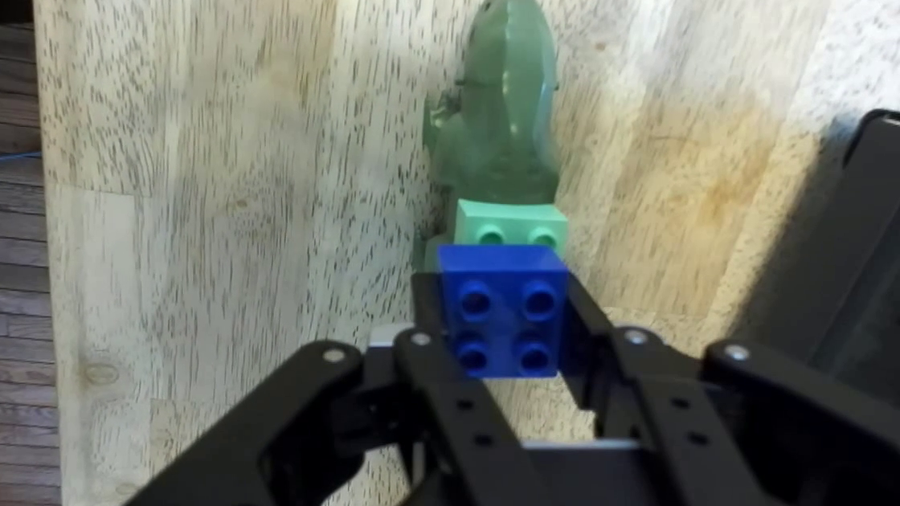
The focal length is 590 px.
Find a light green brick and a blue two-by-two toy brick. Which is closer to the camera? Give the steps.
Light green brick: at (491, 222), depth: about 18.0 cm
Blue two-by-two toy brick: at (505, 281), depth: about 14.8 cm
Compare the depths: 14.8 < 18.0
Closer to the camera: blue two-by-two toy brick
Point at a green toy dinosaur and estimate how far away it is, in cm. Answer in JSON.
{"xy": [487, 138], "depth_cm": 18.7}
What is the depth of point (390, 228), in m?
0.253
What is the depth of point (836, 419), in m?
0.099
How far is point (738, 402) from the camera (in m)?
0.115
